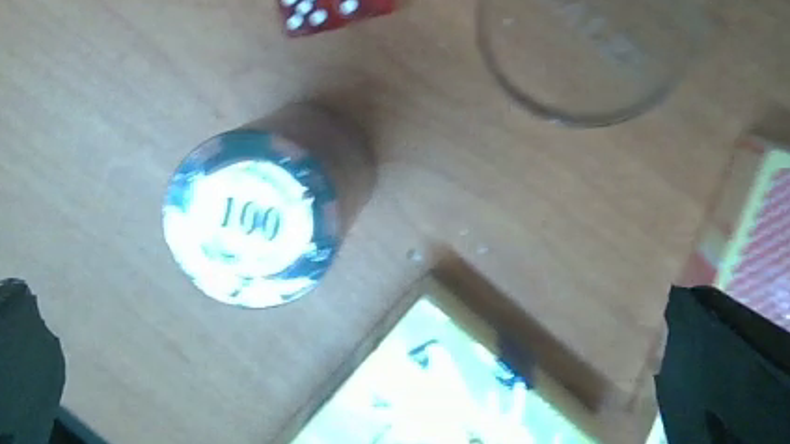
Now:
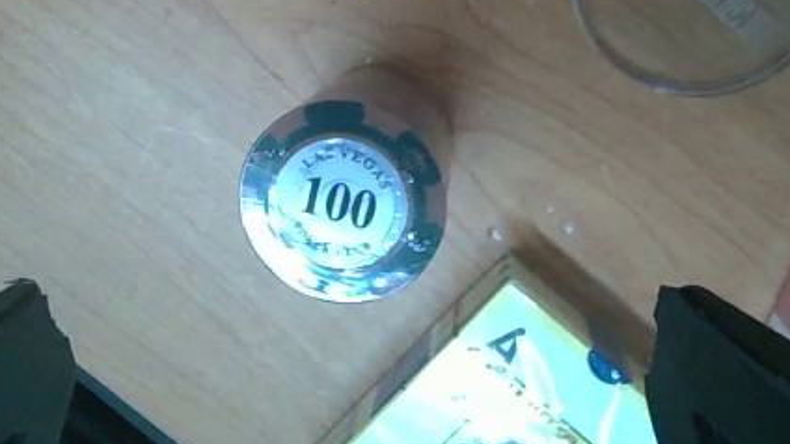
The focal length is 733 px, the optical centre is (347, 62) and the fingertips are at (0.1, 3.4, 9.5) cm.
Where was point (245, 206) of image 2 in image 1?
[167, 222]
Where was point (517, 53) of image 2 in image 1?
[430, 90]
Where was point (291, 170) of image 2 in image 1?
[209, 190]
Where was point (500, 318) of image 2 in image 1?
[415, 330]
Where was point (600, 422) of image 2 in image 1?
[507, 427]
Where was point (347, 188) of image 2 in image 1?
[257, 206]
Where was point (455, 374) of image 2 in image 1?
[376, 383]
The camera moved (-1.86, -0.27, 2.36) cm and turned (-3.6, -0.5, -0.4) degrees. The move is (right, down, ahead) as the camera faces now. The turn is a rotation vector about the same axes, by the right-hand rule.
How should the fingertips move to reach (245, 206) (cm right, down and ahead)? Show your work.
In image 1: (167, 222)
Lens distortion: small
Corrected for the turn = (167, 222) rotated by (3.6, 0.5, 0.4) degrees = (175, 173)
Disparity in x = 175 - 245 = -70 px
Pixels from centre = 175 - 347 = -172 px
Depth = (focal length * move right - pixels from centre * move ahead) / disparity = (733 * (-1.86) - (-172) * 2.36) / (-70) = (-1363.38 - (-405.92)) / (-70) = -957.46 / (-70) = 13.7 cm
Right of the camera = (x - centre x) * depth / focal length = (245 - 347) * 13.7 / 733 = -1.9 cm
Down from the camera = (y - centre y) * depth / focal length = (206 - 62) * 13.7 / 733 = 2.7 cm
Offset = (right, down, depth) - fingertips = (-1.9, 2.7, 13.7) - (0.1, 3.4, 9.5) = (-2.0, -0.7, 4.2) cm
Between the fingers? no
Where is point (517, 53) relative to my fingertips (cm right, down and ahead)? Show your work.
In image 1: (430, 90)
Lens distortion: small
Corrected for the turn = (430, 90) rotated by (3.6, 0.5, 0.4) degrees = (436, 45)
Disparity in x = 436 - 517 = -81 px
Pixels from centre = 436 - 347 = 89 px
Depth = (focal length * move right - pixels from centre * move ahead) / disparity = (733 * (-1.86) - 89 * 2.36) / (-81) = (-1363.38 - 210.04) / (-81) = -1573.42 / (-81) = 19.4 cm
Right of the camera = (x - centre x) * depth / focal length = (517 - 347) * 19.4 / 733 = 4.5 cm
Down from the camera = (y - centre y) * depth / focal length = (53 - 62) * 19.4 / 733 = -0.2 cm
Offset = (right, down, depth) - fingertips = (4.5, -0.2, 19.4) - (0.1, 3.4, 9.5) = (4.4, -3.6, 9.9) cm
Between the fingers? no
